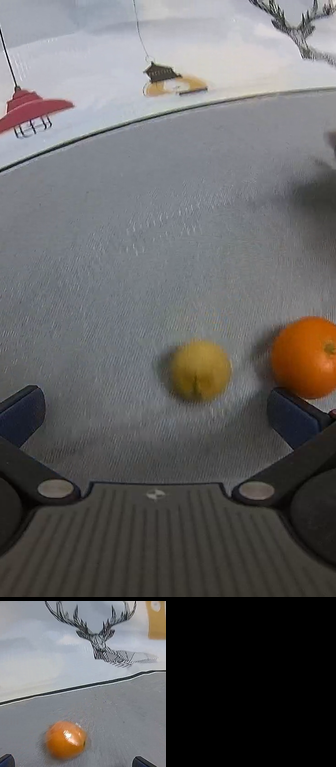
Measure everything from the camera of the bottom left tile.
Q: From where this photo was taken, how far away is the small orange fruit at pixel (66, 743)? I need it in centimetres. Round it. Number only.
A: 16
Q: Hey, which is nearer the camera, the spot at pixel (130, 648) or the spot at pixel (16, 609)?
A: spot at pixel (16, 609)
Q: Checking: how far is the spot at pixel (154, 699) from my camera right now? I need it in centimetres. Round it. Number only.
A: 25
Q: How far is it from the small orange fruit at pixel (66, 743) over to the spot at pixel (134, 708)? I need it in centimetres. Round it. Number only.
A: 12
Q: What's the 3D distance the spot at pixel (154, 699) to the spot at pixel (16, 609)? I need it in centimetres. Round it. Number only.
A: 28
